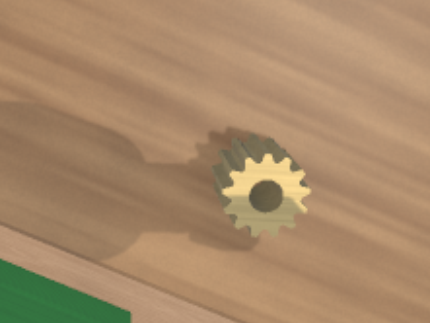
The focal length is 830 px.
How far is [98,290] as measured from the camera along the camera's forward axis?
3.422 feet

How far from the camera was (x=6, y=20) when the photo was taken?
20.6cm

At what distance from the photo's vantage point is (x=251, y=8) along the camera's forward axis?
0.699ft

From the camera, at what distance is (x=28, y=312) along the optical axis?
0.92 meters

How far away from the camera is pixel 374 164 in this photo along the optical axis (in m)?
0.23

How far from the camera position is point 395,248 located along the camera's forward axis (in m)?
0.23

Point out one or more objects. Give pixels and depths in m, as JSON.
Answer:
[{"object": "gear", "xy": [265, 195], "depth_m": 0.216}]
